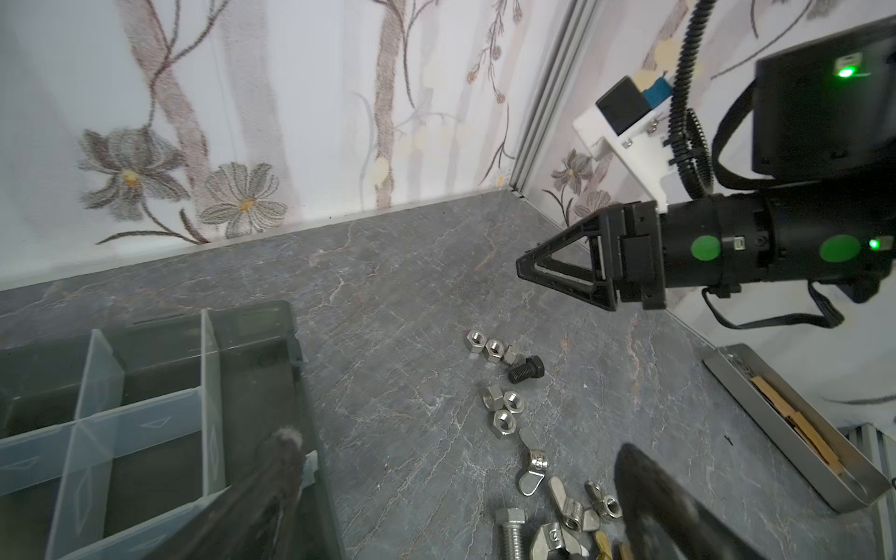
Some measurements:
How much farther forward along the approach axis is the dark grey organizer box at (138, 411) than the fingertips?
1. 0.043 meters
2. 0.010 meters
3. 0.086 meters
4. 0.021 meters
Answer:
3
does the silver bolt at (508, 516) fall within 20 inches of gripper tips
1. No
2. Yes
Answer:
2
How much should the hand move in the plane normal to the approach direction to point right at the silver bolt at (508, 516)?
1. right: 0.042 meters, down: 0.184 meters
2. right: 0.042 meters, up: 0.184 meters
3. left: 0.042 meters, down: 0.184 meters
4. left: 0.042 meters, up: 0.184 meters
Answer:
1
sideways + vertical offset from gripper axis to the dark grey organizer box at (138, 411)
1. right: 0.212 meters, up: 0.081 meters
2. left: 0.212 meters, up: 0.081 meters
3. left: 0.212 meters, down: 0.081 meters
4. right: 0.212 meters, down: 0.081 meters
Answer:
3
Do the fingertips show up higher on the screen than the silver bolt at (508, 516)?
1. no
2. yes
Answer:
2
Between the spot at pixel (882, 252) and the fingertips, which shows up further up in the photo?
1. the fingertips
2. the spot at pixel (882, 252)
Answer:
2
